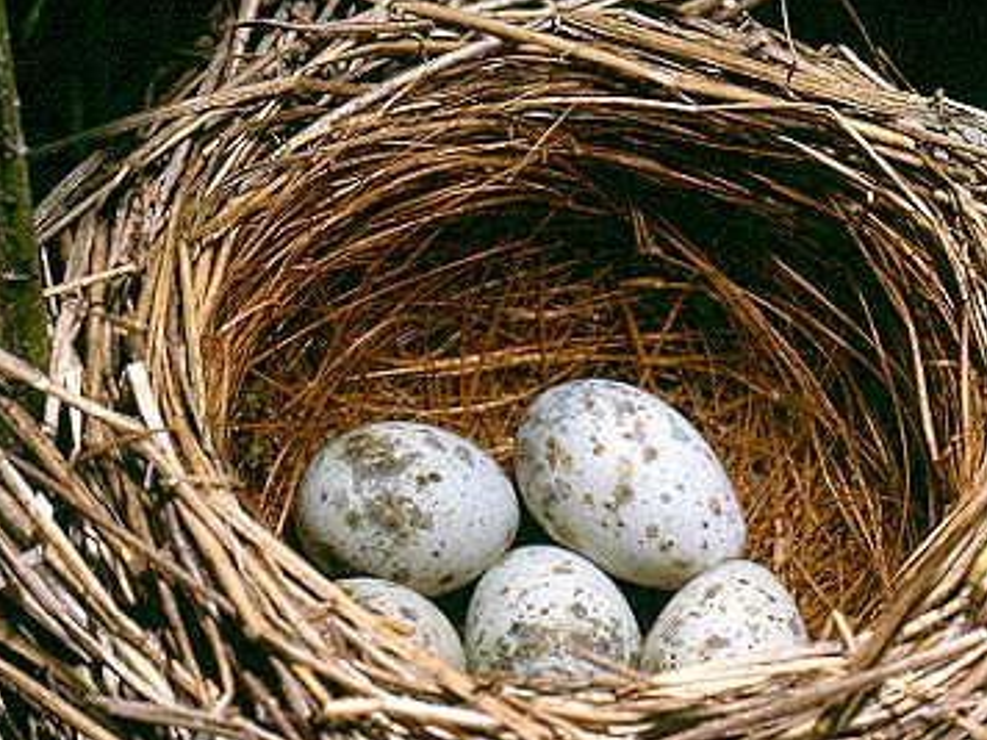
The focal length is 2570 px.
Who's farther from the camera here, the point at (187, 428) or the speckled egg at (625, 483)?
Farther: the speckled egg at (625, 483)
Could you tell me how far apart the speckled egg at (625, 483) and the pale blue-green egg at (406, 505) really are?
It comes to 1.6 cm.
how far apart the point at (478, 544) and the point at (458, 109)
They're about 3.1 cm apart.
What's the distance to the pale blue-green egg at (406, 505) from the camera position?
Its depth is about 18.2 cm.
